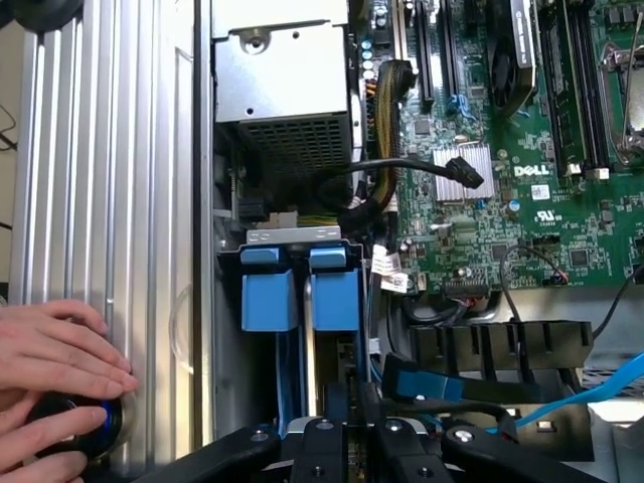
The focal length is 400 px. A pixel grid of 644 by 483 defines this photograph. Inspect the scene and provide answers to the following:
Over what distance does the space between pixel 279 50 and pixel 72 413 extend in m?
0.29

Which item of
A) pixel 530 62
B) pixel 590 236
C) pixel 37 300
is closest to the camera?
pixel 530 62

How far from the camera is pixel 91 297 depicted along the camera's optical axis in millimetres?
361

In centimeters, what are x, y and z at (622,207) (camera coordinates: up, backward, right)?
(3.0, -30.2, 23.2)

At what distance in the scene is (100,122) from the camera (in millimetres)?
383

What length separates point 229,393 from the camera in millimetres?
194

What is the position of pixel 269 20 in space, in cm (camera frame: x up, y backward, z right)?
(10.8, -18.8, -2.5)

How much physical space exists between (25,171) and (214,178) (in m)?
0.31

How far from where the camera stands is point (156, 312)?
353mm

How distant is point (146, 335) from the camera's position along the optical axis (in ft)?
1.15

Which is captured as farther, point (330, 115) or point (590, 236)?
point (590, 236)

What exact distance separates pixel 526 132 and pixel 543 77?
4.7 centimetres

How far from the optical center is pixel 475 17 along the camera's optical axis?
1.071 feet

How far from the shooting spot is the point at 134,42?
1.277 ft

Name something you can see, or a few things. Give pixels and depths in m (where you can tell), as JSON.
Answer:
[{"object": "blue flat cable", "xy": [597, 392]}, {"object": "disk", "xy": [334, 294], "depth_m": 0.179}]

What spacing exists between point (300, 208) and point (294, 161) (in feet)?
0.27

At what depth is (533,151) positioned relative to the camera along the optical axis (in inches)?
12.35

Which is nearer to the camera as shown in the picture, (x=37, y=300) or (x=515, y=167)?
(x=515, y=167)
